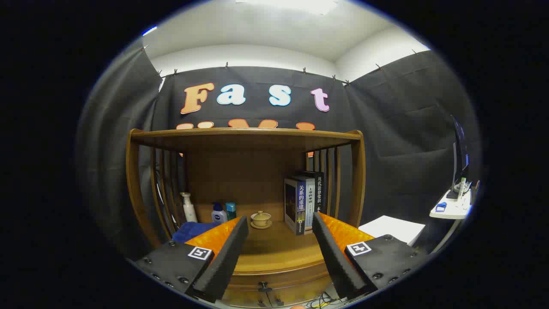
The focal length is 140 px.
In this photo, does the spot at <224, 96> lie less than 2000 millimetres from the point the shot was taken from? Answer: Yes
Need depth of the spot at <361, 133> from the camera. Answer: About 328 millimetres
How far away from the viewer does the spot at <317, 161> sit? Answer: About 556 millimetres
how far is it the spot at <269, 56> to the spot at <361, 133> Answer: About 1649 millimetres
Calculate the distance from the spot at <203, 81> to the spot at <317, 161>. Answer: About 1204 millimetres
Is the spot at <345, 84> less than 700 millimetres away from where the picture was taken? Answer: No
